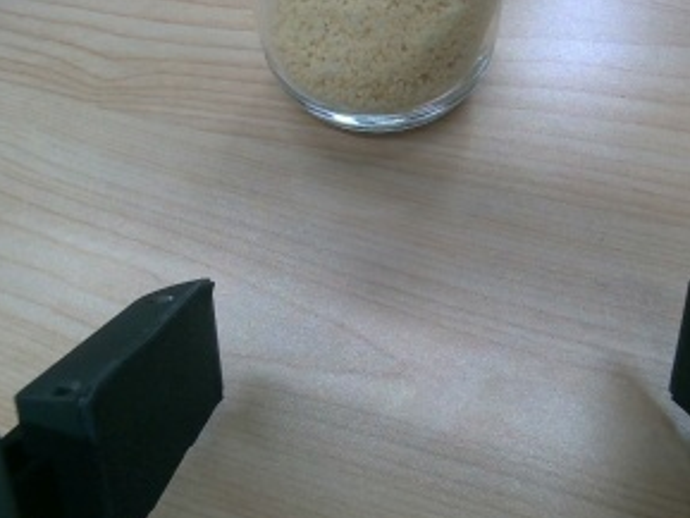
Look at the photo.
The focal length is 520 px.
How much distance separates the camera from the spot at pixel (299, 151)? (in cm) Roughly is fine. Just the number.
14
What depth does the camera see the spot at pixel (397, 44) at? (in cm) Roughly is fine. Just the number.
11
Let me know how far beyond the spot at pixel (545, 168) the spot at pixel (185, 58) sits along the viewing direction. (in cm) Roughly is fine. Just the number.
3
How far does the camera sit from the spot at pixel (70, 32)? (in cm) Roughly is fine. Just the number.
17
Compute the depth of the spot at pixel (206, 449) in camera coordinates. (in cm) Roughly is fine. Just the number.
10
